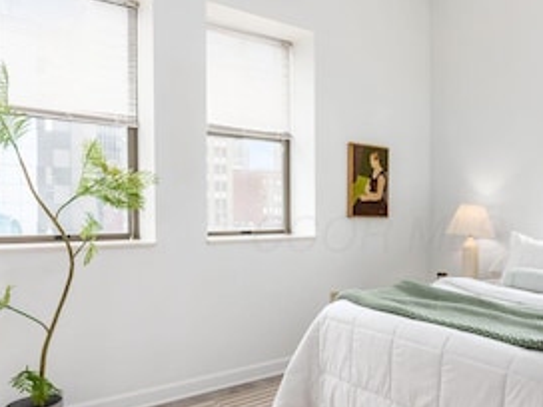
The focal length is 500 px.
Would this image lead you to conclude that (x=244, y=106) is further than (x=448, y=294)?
Yes

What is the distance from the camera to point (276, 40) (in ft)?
13.3

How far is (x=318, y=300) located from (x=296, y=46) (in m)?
2.00

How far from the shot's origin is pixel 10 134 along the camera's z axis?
2706 mm

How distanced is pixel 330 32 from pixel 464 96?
1258 mm

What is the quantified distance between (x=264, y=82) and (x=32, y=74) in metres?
1.49

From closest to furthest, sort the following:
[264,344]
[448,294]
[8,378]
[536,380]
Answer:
[536,380]
[448,294]
[8,378]
[264,344]

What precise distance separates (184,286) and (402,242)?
195cm

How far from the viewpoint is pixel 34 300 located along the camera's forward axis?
2974mm

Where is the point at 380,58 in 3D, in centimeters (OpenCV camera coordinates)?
(95, -121, 419)

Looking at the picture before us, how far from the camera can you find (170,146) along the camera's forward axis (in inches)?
132

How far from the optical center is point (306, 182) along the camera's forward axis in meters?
3.94

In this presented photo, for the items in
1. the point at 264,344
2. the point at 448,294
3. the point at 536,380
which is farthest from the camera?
the point at 264,344

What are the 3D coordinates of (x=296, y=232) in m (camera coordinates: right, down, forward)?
(0.24, 0.23, 4.01)

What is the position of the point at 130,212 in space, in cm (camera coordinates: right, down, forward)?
(-83, 7, 346)

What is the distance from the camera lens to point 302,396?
2427 millimetres

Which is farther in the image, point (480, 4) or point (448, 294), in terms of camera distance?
point (480, 4)

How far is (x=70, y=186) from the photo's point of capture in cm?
332

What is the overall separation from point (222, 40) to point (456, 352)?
114 inches

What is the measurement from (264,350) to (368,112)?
205 centimetres

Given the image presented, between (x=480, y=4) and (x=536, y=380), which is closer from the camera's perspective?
(x=536, y=380)

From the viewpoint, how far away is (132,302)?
3211 millimetres

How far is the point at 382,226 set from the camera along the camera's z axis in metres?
4.21
